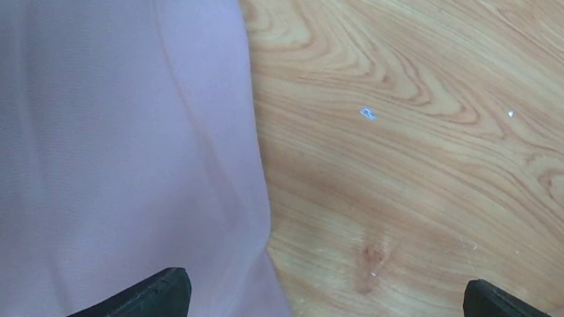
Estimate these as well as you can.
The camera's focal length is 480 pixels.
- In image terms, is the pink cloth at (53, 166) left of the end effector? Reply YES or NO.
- YES
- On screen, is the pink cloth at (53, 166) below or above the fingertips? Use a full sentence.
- The pink cloth at (53, 166) appears above the fingertips in the 2D image.
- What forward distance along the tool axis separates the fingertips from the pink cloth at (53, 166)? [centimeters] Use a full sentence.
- The along-axis distance from the fingertips to the pink cloth at (53, 166) works out to 4.1 cm.
